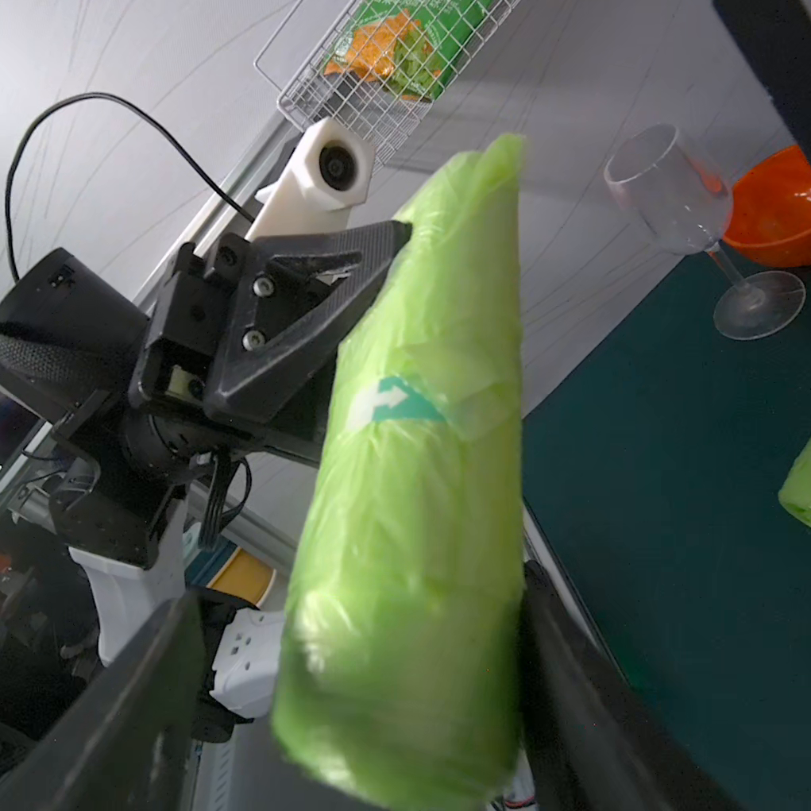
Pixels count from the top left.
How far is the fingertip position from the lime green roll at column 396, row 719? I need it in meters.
0.018
